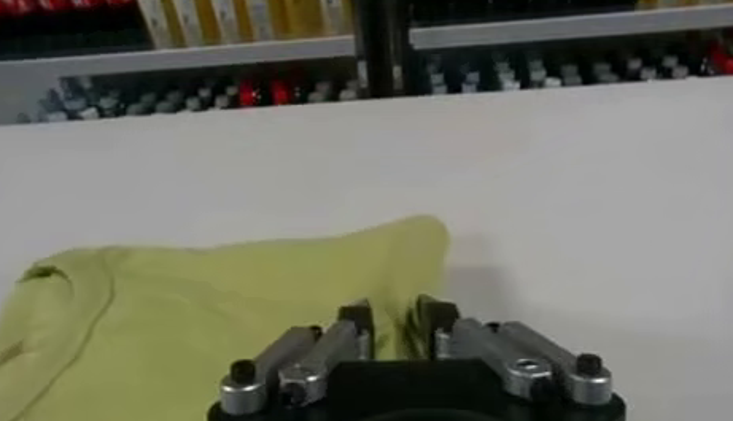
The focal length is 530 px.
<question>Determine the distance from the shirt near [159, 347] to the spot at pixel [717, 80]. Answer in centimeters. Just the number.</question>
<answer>54.9</answer>
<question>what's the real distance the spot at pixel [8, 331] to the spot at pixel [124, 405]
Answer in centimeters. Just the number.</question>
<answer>10.9</answer>
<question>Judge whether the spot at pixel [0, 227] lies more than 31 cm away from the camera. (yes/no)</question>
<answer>yes</answer>
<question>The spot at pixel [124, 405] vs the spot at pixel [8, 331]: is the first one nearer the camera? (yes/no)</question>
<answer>yes</answer>
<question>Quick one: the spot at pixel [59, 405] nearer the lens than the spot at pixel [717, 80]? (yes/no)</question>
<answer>yes</answer>
